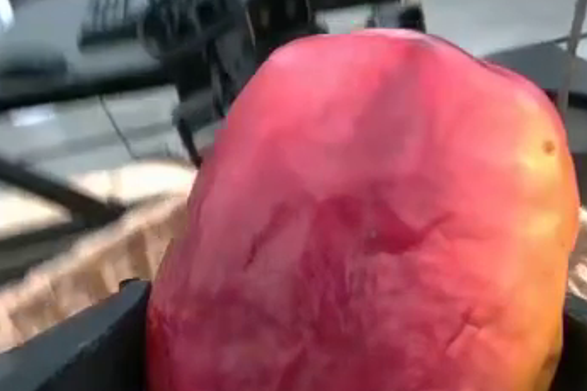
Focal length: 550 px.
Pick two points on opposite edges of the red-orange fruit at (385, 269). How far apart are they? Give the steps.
True span ~ 6.5 cm
Opposite edges: (159, 269), (567, 269)
Span in pixels = 567 - 159 = 408 px
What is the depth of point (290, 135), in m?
0.082
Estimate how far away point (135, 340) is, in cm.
9.2
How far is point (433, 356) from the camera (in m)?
0.076
